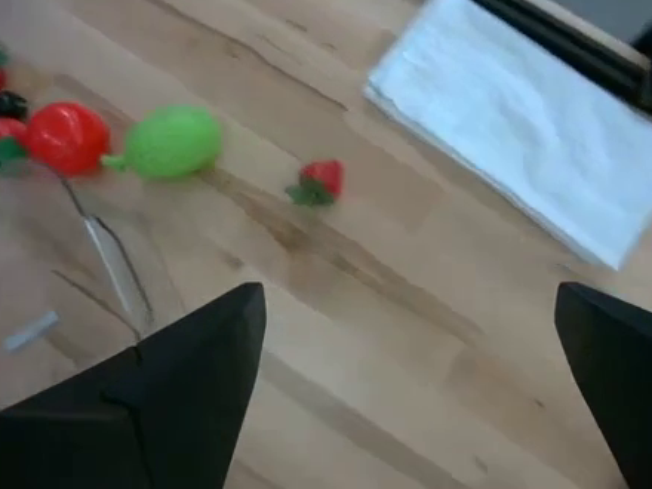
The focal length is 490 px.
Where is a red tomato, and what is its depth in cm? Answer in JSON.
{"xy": [65, 140], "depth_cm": 34.4}
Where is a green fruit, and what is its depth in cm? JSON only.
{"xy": [175, 140], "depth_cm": 34.0}
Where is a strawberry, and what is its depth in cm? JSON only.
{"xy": [316, 191], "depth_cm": 35.1}
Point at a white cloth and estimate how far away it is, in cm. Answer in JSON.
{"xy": [580, 160], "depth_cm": 37.1}
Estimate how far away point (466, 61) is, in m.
0.38
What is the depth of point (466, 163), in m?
0.37
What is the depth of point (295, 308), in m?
0.36
